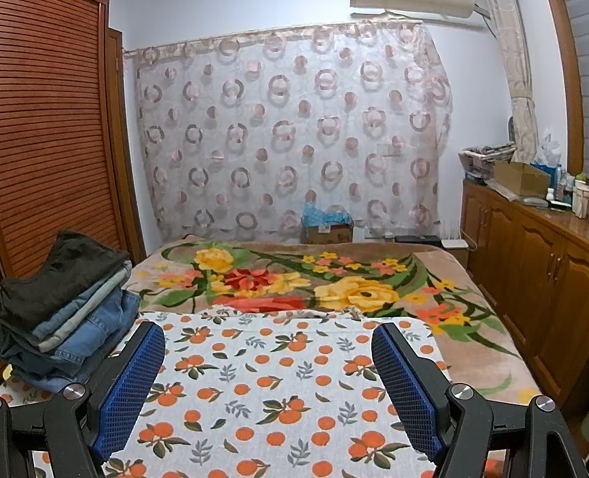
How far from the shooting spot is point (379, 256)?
1434mm

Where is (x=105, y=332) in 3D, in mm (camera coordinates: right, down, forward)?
(-276, 138, 408)

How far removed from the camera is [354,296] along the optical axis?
3.549 feet

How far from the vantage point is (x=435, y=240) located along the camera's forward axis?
6.827 ft

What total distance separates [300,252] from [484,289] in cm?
120.9

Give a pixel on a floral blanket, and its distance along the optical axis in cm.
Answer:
(322,283), 118.8 cm

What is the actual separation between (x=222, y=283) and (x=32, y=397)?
0.905 metres

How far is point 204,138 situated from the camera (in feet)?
7.169

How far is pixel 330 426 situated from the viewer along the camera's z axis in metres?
0.305

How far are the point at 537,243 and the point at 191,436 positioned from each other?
1.568 m

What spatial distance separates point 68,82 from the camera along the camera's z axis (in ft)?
3.004

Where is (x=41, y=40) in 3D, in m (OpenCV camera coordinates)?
(-0.849, -0.708, 0.707)

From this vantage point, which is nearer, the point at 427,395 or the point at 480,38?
the point at 427,395

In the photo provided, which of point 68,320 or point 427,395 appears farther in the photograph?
point 68,320

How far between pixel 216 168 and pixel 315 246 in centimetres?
107.5

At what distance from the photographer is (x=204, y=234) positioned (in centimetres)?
239.4

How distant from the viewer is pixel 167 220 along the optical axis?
240.5 cm

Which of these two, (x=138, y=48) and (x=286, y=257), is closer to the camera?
(x=286, y=257)
